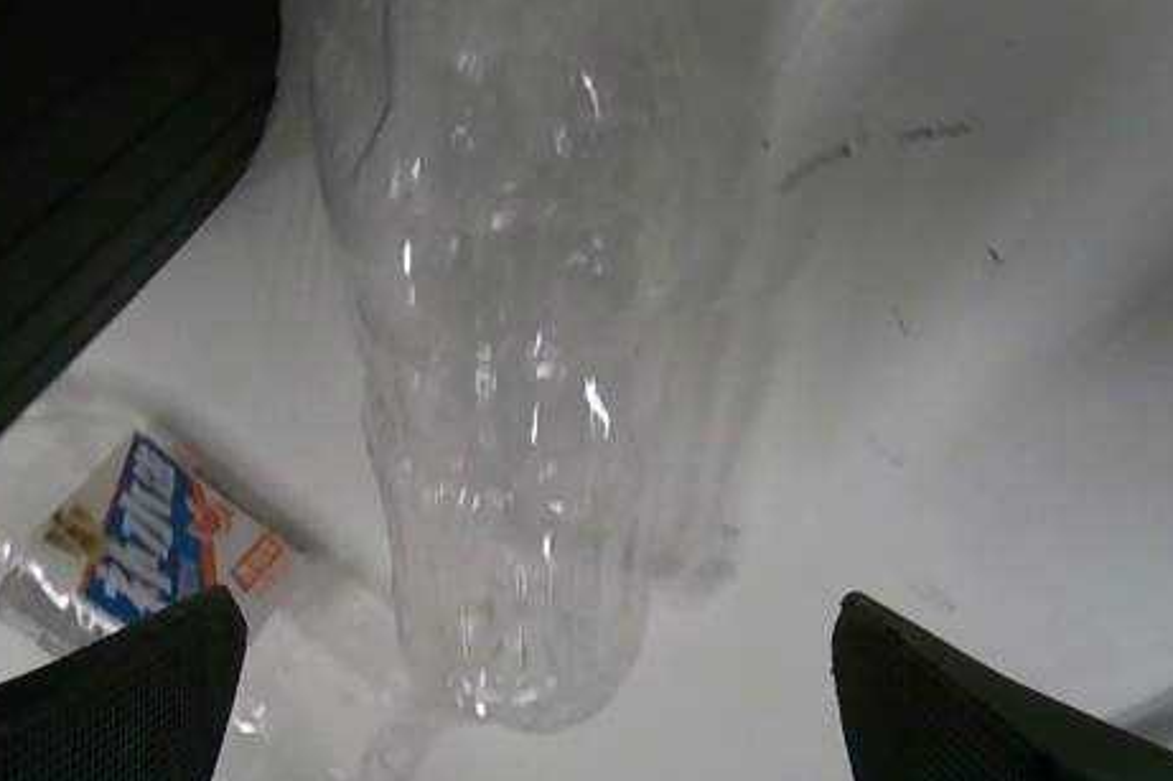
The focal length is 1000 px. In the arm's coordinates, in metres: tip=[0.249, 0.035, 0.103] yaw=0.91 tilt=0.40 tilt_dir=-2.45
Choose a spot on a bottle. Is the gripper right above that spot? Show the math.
Bottle: at (507, 39)
Going straight down, the gripper lands at: (715, 294)
Offset right in the image ≈ -0.044 m
Offset up in the image ≈ 0.047 m
Image right, in the arm's axes = (cos(yaw), sin(yaw)) = (cos(0.91), sin(0.91)) = (0.614, 0.790)
Image up, in the arm's axes = (-sin(yaw), cos(yaw)) = (-0.790, 0.614)
Move = offset right * image right + offset up * image up = -0.044 * (0.614, 0.790) + 0.047 * (-0.790, 0.614) = (-0.064, -0.006) m
Goal = tip + move = (0.249, 0.035) + (-0.064, -0.006) = (0.185, 0.029) m
Distance to move = sqrt((-0.064)^2 + (-0.006)^2) = 0.064 m
Lined up (within 0.02 m)? 0.064 >= 0.02, so no
